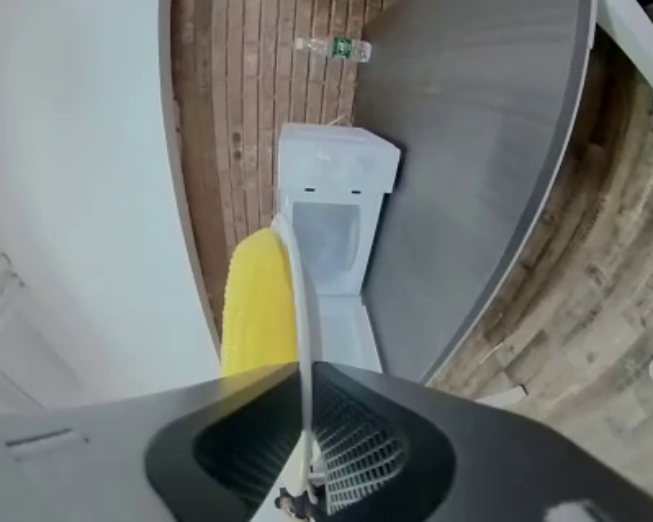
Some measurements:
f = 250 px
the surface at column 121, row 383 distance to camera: 173.2cm
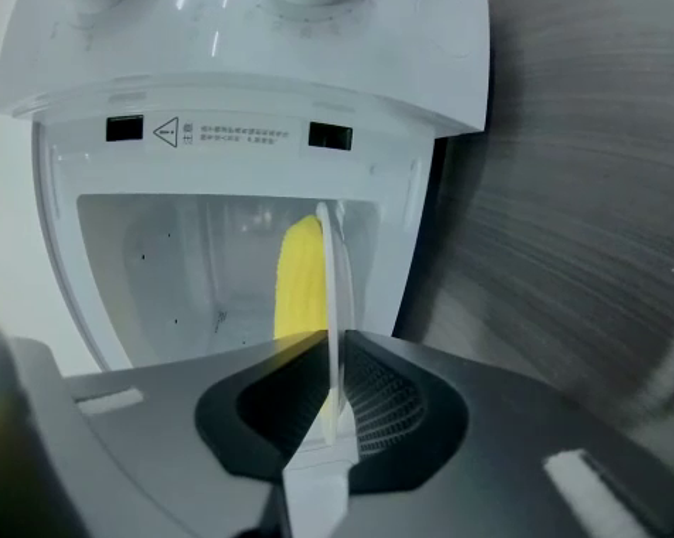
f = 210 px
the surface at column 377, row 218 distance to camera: 11.9cm
